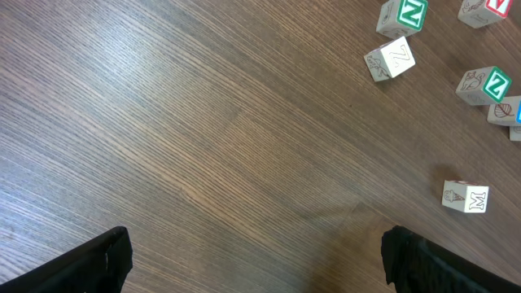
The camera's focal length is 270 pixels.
Q: Along the tool's pointing axis, how far past the tip is the pale cube @ (466, 195)?
A: Approx. 16.2cm.
Q: how far left-right is the pale cube @ (466, 195) relative to the hand
A: Right: 22.3cm.
